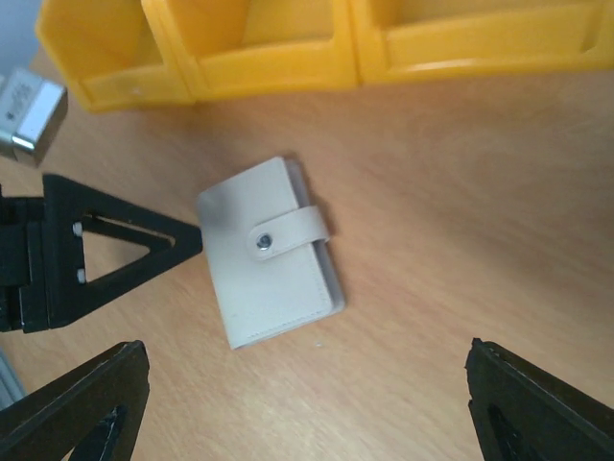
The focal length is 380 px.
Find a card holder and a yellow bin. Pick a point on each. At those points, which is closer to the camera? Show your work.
Card holder: at (265, 235), depth ≈ 22.4 cm
Yellow bin: at (408, 38), depth ≈ 18.7 cm
Compare the depths: 18.7 < 22.4
Closer: yellow bin
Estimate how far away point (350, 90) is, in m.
0.244
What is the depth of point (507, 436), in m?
0.080
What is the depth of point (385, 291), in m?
0.210
